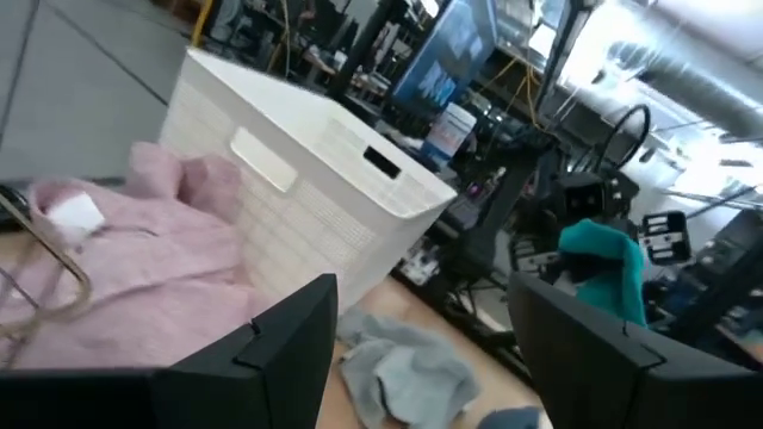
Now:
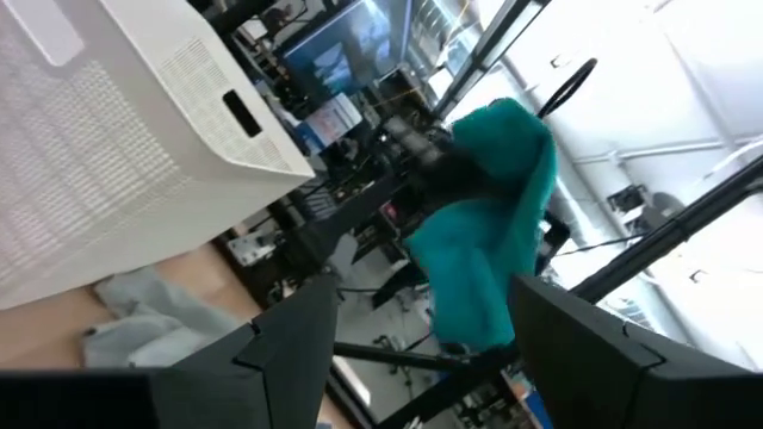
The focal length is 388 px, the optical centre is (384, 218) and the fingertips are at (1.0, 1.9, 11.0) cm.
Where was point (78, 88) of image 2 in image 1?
[300, 201]
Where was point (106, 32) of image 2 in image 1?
[306, 160]
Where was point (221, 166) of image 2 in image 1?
[398, 221]
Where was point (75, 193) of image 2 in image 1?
[318, 269]
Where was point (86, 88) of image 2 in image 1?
[304, 199]
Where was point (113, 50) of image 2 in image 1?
[312, 168]
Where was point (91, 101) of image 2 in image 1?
[310, 207]
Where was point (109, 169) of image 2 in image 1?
[333, 248]
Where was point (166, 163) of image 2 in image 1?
[366, 233]
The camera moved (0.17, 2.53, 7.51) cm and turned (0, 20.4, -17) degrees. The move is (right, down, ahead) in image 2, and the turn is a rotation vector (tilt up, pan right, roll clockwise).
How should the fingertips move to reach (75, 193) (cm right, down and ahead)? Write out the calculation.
Match in image 1: (318, 269)
Lens distortion: small
With the camera's turn undone = (318, 269) rotated by (0, -20.4, 17) degrees = (147, 229)
Shift in x = 147 - 75 = 72 px
Pixels from centre = 147 - 384 = -237 px
Depth = (focal length * move right - pixels from centre * move ahead) / shift = (388 * 0.17 - (-237) * 7.51) / 72 = (65.96 - (-1779.87)) / 72 = 1845.83 / 72 = 25.6 cm
Right of the camera: about -20.7 cm
Down from the camera: about -1.7 cm
Offset = (right, down, depth) - fingertips = (-20.7, -1.7, 25.6) - (1.0, 1.9, 11.0) = (-21.7, -3.6, 14.6) cm
Would closing now pinch that exact spot? no
